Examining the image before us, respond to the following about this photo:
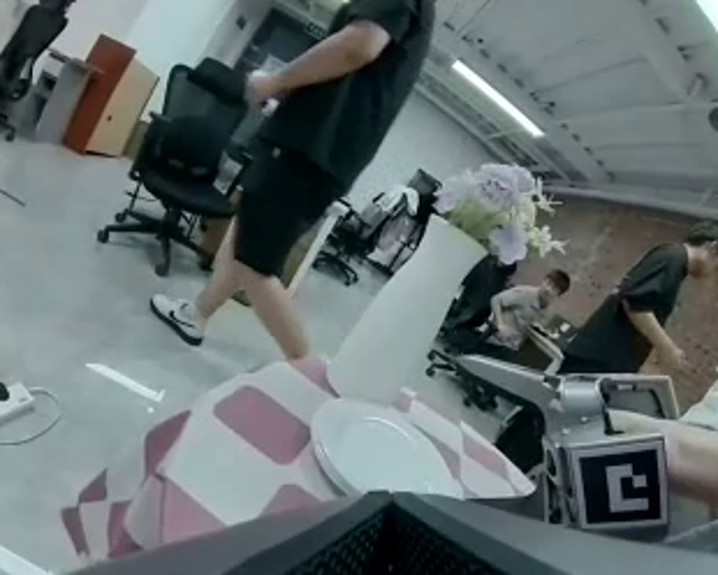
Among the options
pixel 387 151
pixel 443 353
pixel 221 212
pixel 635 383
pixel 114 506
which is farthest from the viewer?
pixel 387 151

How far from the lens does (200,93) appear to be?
6.146ft

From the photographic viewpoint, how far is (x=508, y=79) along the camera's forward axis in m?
3.472

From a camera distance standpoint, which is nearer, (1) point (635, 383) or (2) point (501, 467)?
(1) point (635, 383)

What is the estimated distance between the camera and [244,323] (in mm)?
1788

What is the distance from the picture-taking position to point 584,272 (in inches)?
133.42

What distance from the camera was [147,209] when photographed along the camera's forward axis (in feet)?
7.426

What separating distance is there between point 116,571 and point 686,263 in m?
1.620

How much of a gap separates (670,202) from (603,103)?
1.167 metres

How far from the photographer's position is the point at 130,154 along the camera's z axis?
10.721 feet

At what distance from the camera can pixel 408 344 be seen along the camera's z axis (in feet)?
1.275

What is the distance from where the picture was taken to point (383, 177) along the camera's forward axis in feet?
16.214

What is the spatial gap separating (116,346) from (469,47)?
411.9 cm

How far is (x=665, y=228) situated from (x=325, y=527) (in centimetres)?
403.5

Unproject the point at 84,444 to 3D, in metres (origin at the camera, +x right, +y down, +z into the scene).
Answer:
(-0.747, 0.394, 0.761)

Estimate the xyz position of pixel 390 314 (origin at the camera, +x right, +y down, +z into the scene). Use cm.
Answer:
(3.5, 2.9, 38.9)

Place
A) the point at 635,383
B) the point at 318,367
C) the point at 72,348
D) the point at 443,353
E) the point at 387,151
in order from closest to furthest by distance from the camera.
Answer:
the point at 635,383, the point at 318,367, the point at 72,348, the point at 443,353, the point at 387,151

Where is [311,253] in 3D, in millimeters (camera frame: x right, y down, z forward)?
(-290, -207, 2146)

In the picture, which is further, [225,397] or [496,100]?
[496,100]

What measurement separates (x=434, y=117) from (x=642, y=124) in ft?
9.515

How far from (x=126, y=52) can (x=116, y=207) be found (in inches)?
57.97

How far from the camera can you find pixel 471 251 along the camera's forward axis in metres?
0.364

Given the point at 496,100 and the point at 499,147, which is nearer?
the point at 496,100
